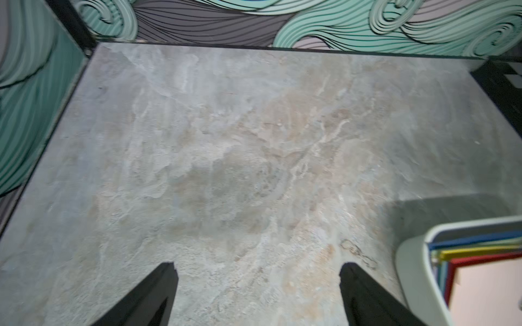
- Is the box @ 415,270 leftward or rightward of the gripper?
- Right.
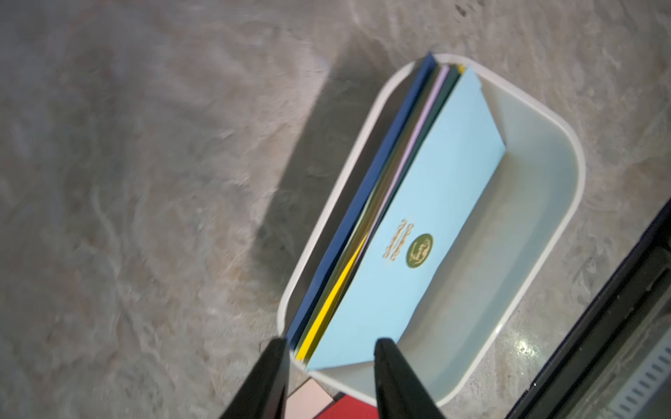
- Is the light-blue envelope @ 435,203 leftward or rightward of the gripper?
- Right.
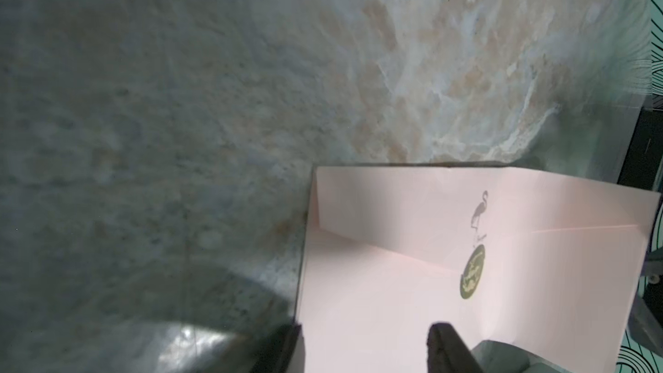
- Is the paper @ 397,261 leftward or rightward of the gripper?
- Right.
